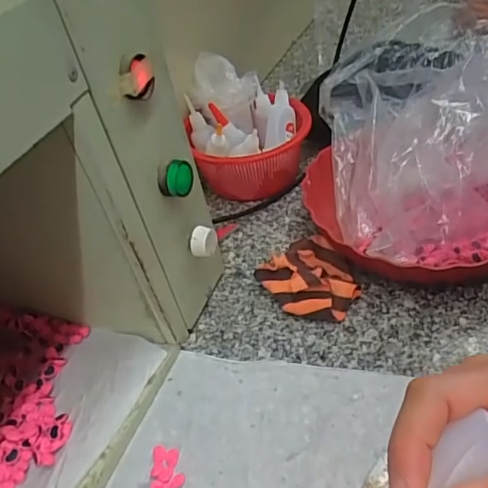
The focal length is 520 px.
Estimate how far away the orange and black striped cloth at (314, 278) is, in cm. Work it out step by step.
Opposite edges: (284, 250), (342, 321)
Actual size ≈ 8.7 cm
Apparent size = √((342 − 284)² + (321 − 250)²) = 92 px
Distance from the camera = focal length × actual size / apparent size = 520 × 8.7 / 92 = 49.2 cm
